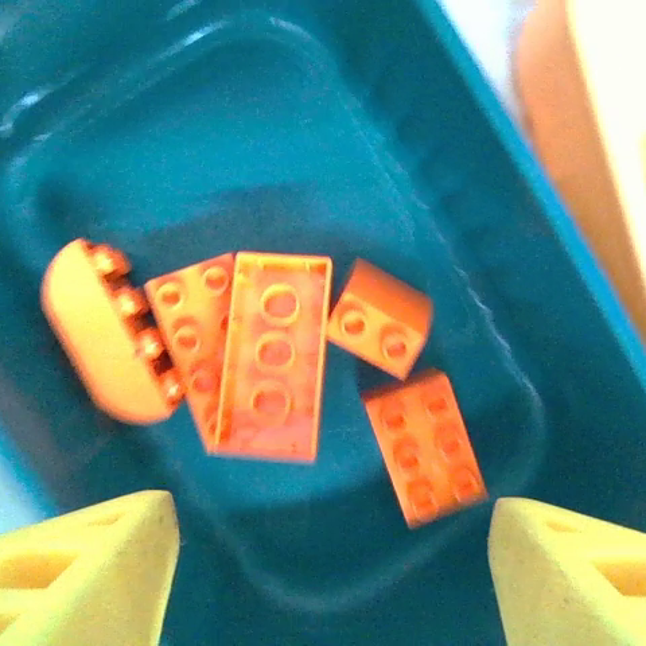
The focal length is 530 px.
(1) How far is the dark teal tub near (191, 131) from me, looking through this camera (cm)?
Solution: 19.6
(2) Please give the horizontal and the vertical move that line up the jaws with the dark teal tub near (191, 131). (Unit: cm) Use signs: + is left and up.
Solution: 5.3, 5.1
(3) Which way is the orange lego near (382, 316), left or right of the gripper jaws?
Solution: right
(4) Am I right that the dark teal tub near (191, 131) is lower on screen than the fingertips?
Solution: no
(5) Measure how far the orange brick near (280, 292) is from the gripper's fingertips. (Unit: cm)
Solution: 9.4
